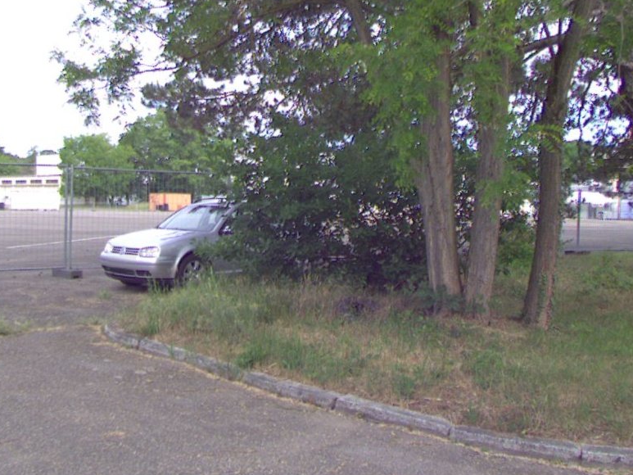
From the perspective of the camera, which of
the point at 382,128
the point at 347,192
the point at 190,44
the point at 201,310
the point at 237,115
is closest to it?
the point at 382,128

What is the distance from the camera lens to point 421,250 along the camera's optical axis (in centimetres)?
1031

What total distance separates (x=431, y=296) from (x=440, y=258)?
1.41 ft

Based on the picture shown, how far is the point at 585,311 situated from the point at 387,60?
6.97 meters

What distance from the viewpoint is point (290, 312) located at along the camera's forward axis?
887 centimetres

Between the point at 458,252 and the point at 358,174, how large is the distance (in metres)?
1.56

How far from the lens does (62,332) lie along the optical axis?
894 centimetres

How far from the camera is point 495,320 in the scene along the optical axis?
885cm

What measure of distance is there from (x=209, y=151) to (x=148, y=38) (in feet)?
5.62

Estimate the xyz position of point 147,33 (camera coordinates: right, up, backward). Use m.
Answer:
(-1.99, 2.32, -9.36)

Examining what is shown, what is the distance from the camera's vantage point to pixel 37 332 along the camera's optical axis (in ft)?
29.5

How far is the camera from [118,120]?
9.94 metres

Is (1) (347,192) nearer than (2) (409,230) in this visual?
Yes

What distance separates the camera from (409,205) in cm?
1071

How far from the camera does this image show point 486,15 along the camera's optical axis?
14.0 ft

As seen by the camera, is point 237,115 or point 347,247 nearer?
point 347,247

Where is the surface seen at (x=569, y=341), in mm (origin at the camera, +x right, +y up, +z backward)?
(2332, -930, -7972)

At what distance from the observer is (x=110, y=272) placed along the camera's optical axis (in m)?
12.7

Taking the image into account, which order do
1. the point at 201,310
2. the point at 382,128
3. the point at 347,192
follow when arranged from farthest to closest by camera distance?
the point at 347,192
the point at 201,310
the point at 382,128

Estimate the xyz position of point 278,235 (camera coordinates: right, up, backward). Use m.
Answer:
(-0.56, 0.03, -11.57)

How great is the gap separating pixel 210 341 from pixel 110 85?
422cm

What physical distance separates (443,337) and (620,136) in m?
15.6

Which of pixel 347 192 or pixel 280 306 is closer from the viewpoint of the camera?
pixel 280 306
